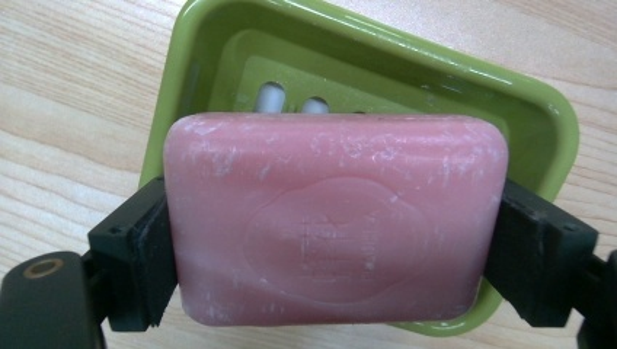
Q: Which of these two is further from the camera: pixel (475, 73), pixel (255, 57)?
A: pixel (255, 57)
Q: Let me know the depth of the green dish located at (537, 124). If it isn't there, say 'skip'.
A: about 9.9 cm
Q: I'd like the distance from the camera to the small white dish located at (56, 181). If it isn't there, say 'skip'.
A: skip
